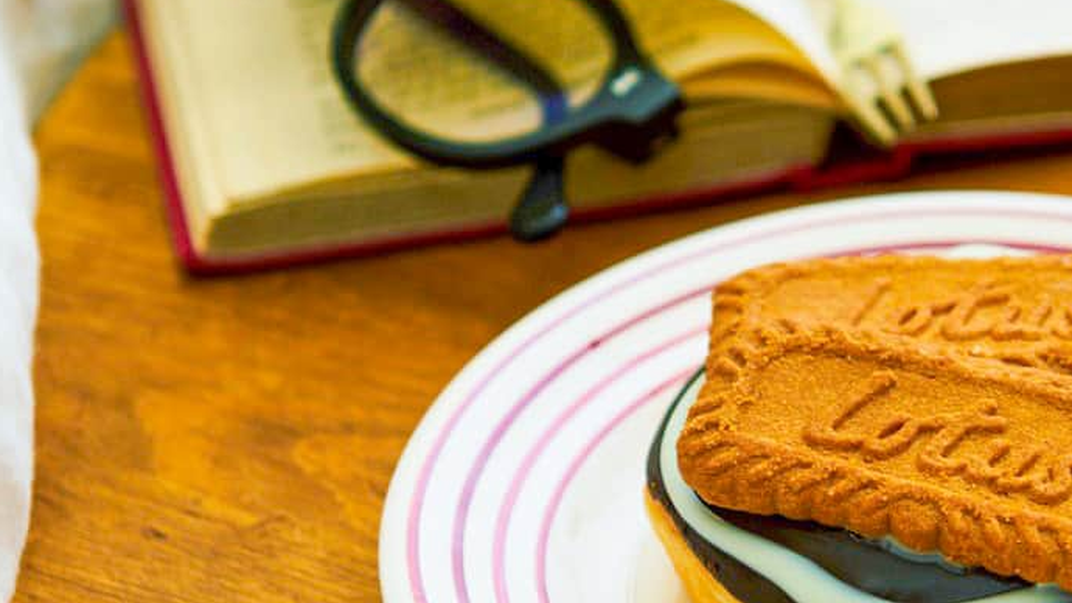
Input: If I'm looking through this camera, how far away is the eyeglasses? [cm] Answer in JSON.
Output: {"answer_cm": 59.2}
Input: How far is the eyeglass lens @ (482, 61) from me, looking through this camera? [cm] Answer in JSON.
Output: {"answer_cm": 58.1}
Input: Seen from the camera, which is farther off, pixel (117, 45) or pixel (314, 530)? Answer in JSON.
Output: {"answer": "pixel (117, 45)"}
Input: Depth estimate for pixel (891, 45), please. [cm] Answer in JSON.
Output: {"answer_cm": 57.4}
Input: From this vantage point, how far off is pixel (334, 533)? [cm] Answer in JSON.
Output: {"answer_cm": 50.8}
